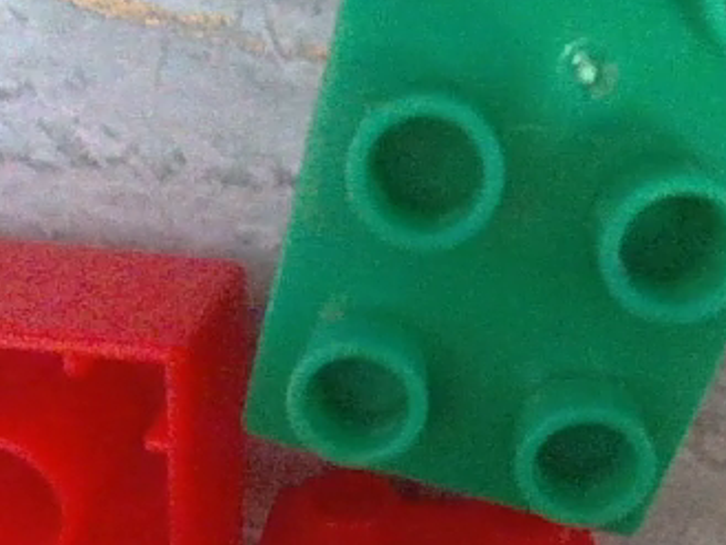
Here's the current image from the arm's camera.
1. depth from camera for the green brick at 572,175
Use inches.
Estimated at 2.1 in.
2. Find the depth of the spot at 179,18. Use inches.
Around 2.9 in.
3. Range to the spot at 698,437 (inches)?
That's 3.2 in.
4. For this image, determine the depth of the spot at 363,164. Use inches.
The spot at 363,164 sits about 2.0 in away.
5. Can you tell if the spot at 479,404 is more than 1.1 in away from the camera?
Yes
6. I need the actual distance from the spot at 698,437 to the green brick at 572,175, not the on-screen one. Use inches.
Estimated: 1.6 in.
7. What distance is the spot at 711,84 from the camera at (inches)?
Approximately 2.0 in.
